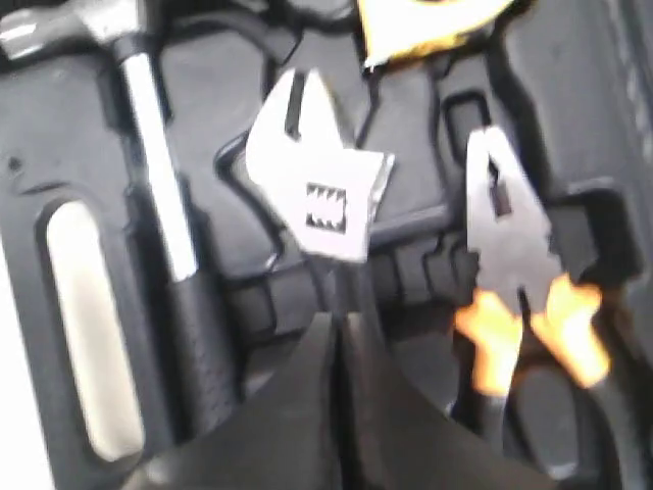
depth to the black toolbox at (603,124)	6.0 inches.
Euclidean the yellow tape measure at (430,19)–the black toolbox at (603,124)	2.4 inches.
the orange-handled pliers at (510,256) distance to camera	6.1 inches.
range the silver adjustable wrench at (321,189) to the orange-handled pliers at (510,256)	2.4 inches.
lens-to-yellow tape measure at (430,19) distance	6.0 inches.
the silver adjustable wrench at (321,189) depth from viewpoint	6.2 inches.
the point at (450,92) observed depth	6.4 inches.
